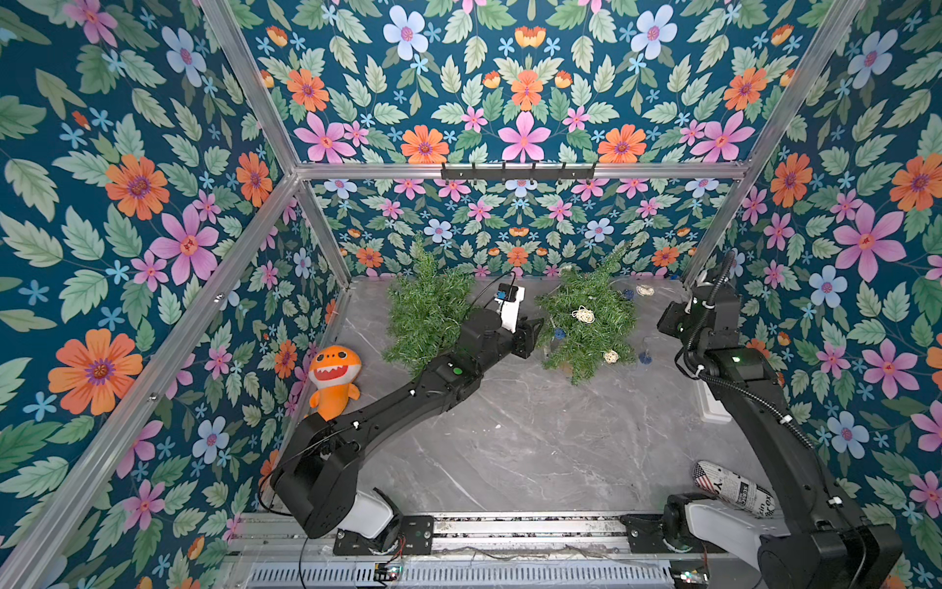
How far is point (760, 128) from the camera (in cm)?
88.4
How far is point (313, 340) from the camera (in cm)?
108.5
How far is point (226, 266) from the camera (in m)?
0.712
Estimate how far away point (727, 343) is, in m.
0.557
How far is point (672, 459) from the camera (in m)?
0.857
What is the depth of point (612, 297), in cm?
73.9
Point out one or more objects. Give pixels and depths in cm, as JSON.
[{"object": "black hook rail", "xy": [504, 174], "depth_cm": 92.9}]
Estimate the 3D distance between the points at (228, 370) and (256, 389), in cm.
10.5
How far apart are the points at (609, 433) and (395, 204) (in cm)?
85.5
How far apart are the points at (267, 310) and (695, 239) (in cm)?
124.7
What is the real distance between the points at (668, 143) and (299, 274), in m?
1.051
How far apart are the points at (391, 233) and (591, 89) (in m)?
0.682
